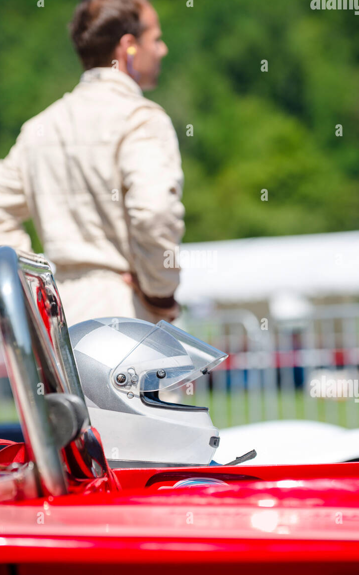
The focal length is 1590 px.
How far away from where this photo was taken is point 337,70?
65.2 m

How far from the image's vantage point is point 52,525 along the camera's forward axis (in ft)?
6.55

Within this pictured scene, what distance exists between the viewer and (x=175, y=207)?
4.75 metres

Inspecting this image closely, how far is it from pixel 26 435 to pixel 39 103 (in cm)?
6075

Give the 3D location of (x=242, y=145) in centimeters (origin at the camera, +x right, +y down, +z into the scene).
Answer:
(250, -565, 6325)

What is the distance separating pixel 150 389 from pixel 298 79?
62267mm

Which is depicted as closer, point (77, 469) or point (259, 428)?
point (77, 469)

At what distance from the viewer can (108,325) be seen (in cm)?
343

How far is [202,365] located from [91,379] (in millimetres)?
229

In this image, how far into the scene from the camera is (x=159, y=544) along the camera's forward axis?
6.38 ft

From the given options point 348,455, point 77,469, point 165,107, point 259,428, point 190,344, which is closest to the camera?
point 77,469

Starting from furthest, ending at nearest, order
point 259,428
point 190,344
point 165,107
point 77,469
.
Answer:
point 165,107 → point 259,428 → point 190,344 → point 77,469

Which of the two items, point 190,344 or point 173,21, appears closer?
point 190,344

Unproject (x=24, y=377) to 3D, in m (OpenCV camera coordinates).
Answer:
(-0.20, 0.12, 2.10)

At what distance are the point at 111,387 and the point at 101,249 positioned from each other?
5.72 feet

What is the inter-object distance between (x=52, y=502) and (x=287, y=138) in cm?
6088

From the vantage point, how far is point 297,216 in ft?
197

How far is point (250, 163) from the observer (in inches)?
2472

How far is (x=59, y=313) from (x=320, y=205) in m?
58.3

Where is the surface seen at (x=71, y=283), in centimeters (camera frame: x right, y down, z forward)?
(-34, -1, 497)

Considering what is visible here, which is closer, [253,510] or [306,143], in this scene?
[253,510]

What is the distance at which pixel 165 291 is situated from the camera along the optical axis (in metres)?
4.91

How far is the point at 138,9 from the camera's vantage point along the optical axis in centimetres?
515
